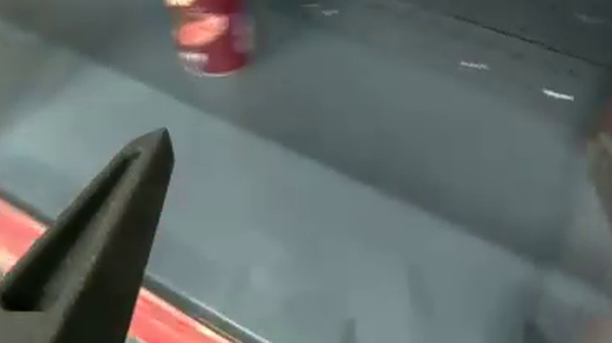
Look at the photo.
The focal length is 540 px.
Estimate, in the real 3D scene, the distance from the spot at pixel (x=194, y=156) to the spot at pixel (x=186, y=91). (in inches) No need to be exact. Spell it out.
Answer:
Three inches
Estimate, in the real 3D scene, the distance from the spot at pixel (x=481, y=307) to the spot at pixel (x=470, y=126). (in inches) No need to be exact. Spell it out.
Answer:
Six inches
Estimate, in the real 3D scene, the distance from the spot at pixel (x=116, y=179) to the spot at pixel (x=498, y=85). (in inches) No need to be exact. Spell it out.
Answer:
Sixteen inches
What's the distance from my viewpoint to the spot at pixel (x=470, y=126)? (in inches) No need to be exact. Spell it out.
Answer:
Sixteen inches
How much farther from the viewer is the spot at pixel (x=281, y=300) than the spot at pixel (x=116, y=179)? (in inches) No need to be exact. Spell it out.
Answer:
Nine inches
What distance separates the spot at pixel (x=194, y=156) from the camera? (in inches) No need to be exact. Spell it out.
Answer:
Sixteen inches
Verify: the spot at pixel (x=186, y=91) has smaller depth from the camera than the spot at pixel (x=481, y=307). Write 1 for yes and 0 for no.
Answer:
0
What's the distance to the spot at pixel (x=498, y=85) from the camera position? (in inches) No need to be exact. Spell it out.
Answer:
Seventeen inches
